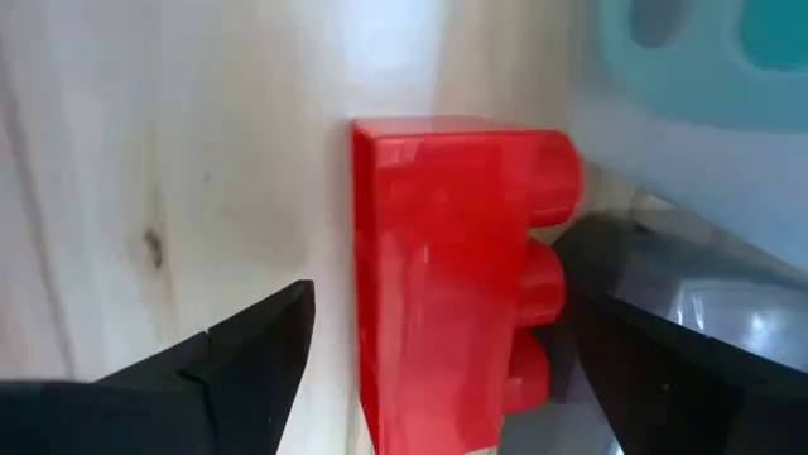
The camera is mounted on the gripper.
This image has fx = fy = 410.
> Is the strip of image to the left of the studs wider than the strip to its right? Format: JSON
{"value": "yes"}
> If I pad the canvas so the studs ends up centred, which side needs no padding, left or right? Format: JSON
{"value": "left"}
